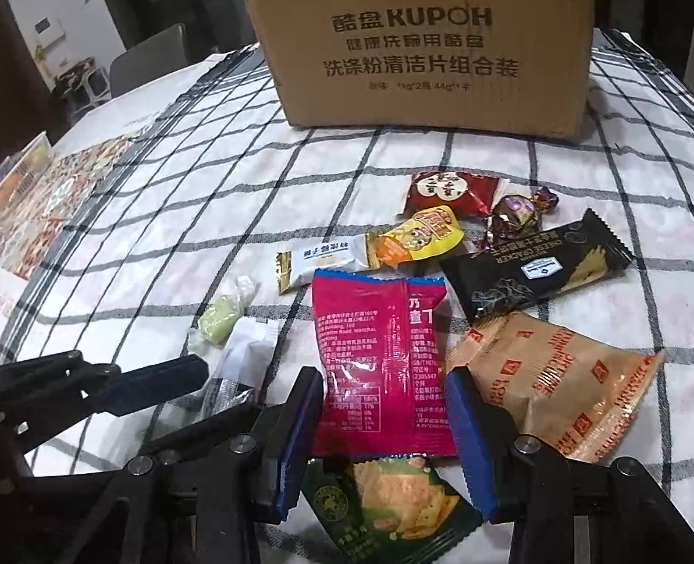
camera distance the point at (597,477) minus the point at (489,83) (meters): -0.133
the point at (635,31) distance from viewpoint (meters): 1.752
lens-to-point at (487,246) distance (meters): 0.163
